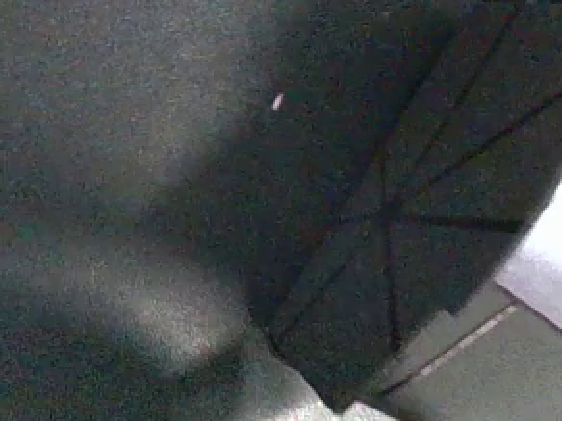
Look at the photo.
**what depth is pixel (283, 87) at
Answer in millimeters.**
92 mm

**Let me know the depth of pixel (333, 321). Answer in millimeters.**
85 mm

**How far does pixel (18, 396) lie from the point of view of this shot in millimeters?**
89 mm

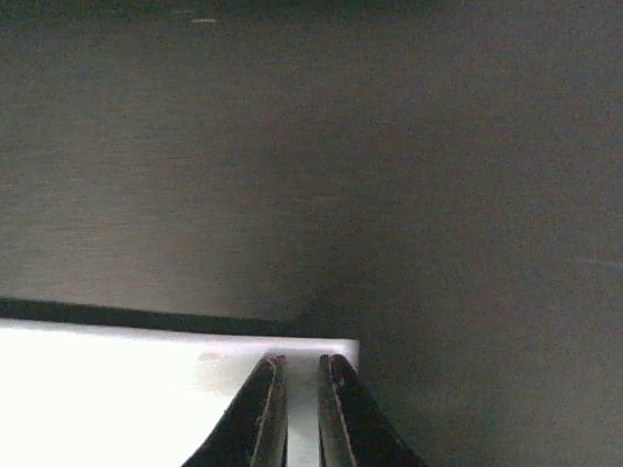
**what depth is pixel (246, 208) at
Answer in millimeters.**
96 mm

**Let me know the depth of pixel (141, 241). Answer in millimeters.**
96 mm

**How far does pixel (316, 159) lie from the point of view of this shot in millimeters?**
95 mm

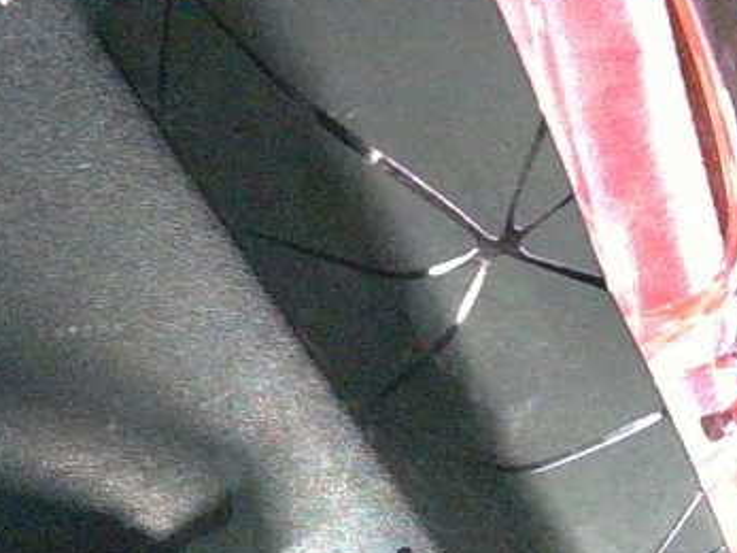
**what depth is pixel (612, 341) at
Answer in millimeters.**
87 mm

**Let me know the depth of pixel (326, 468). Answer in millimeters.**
105 mm

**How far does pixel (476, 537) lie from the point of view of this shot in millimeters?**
102 mm

